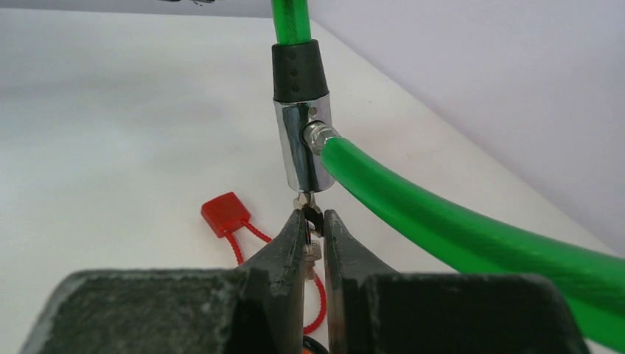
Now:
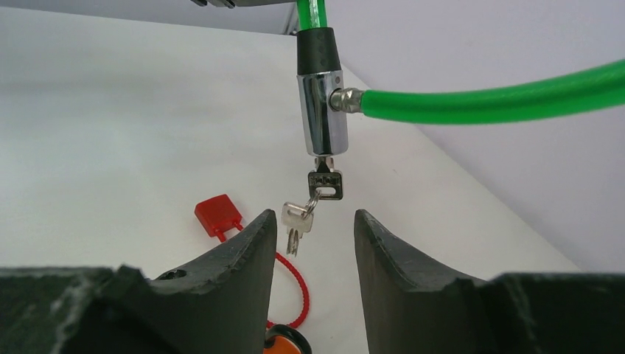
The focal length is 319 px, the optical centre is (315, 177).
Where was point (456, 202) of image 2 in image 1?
[473, 187]
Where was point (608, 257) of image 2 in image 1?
out of view
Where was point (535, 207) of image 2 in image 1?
[557, 188]
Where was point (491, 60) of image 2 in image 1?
[506, 34]
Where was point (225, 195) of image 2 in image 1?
[231, 193]
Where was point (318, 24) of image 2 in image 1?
moved
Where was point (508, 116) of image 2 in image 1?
moved
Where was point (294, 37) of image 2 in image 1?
hidden
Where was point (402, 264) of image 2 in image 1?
on the gripper
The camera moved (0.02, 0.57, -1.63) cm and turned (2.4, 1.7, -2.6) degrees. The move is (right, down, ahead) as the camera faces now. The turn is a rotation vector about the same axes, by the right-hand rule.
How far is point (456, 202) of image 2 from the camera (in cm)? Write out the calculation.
Same point in image 1: (473, 187)
Lens distortion: small
With the camera's turn undone = (473, 187) rotated by (-2.4, -1.7, 2.6) degrees = (461, 207)
Shift in x = 461 - 456 = 5 px, too small to triangulate
Depth by eye ≈ 50.5 cm
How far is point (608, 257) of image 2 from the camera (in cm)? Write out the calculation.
Same point in image 1: out of view, so can't triangulate
Depth by eye ≈ 48.8 cm
